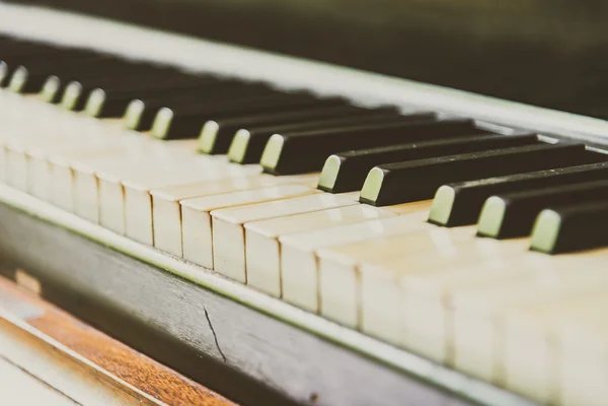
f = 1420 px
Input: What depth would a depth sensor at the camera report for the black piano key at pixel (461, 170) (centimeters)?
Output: The camera is 47.1 cm from the black piano key at pixel (461, 170).
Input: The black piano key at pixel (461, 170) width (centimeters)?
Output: It's about 0.8 cm across.
